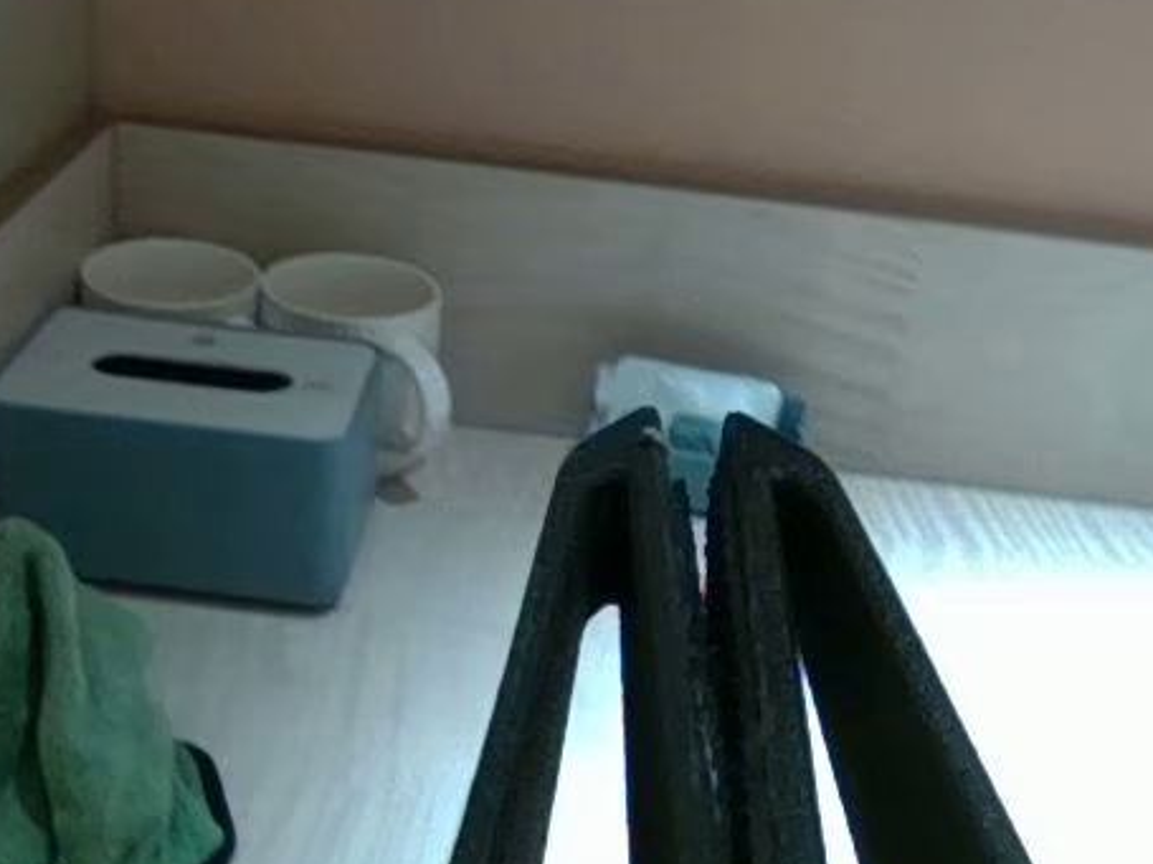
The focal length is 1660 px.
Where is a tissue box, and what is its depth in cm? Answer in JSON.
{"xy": [171, 432], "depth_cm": 69.7}
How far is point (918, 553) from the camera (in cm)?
85.4
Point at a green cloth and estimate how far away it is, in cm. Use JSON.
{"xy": [24, 794], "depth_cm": 56.5}
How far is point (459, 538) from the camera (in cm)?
82.2
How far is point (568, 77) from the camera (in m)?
0.85
